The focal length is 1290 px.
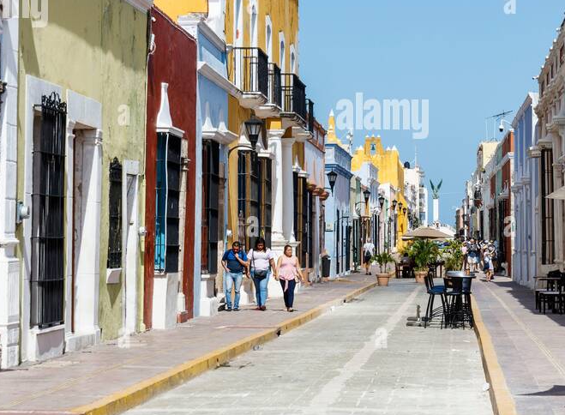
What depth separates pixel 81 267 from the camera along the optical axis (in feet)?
58.6

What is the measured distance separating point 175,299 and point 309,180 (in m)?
22.4

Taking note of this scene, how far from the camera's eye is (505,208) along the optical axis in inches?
2421

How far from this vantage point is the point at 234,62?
96.5 ft

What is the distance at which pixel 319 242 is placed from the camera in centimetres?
4979

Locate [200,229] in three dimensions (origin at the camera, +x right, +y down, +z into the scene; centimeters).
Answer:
(-157, 41, 2498)

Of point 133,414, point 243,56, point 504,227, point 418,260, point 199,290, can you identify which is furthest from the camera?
point 504,227

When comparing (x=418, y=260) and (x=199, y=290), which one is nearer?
(x=199, y=290)

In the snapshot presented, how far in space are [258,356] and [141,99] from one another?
190 inches

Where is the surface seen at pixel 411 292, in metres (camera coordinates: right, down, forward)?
(4.07, 2.71, 40.95)

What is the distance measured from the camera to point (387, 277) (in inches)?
1910

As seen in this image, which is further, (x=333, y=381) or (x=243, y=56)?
(x=243, y=56)

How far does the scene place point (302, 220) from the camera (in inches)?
1646

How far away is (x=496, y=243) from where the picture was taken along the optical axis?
6976 cm

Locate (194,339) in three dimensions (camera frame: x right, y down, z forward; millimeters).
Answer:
(-1298, 1955, 19391)

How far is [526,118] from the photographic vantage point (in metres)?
43.8

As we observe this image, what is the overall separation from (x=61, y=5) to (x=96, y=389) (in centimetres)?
577

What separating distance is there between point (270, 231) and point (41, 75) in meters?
18.9

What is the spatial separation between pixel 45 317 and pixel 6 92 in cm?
301

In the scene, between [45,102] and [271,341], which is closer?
[45,102]

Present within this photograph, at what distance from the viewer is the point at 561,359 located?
16071 mm

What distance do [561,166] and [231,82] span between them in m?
8.25

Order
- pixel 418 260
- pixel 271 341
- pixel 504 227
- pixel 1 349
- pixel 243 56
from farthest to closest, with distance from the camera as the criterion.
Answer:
pixel 504 227 > pixel 418 260 > pixel 243 56 > pixel 271 341 > pixel 1 349
